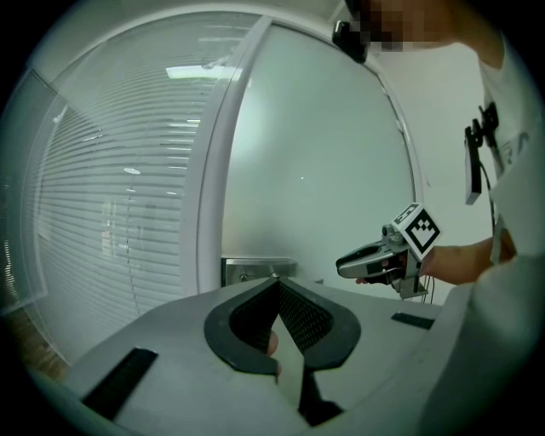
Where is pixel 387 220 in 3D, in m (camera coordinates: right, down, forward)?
(0.410, 0.018, 0.372)

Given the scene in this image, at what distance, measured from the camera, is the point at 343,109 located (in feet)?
1.077

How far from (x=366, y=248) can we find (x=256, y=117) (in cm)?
39.3

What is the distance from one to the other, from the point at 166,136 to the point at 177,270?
28.5 cm

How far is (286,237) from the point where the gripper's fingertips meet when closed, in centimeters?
18.4

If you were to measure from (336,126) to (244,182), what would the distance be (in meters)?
0.330

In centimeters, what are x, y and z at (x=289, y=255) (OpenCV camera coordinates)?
(3.9, 9.5, 29.5)

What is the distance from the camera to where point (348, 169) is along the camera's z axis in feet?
1.078

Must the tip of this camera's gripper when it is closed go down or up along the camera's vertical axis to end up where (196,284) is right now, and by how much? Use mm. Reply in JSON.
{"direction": "down", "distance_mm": 88}

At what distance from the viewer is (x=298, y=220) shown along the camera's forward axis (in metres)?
0.298

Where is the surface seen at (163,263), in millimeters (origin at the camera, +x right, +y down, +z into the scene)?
(-227, 98, 209)

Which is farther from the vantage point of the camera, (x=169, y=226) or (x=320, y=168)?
(x=320, y=168)

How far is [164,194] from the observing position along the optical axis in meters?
0.208

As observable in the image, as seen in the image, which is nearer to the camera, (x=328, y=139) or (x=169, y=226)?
(x=169, y=226)

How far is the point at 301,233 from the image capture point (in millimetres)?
300

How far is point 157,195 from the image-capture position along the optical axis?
0.205 m

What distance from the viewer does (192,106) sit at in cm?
21.1

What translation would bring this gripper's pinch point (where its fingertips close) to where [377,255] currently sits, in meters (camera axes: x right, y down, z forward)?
(0.166, 0.012, 0.065)

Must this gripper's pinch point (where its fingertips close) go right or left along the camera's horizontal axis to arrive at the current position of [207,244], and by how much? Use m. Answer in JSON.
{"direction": "left", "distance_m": 0.135}

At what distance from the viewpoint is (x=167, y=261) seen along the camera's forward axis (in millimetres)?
211

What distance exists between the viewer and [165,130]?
0.200 m

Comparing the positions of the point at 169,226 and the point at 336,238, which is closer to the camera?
the point at 169,226

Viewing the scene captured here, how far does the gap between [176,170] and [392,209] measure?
0.658 metres

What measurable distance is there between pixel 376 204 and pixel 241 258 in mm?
440

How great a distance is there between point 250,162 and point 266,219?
0.133 m
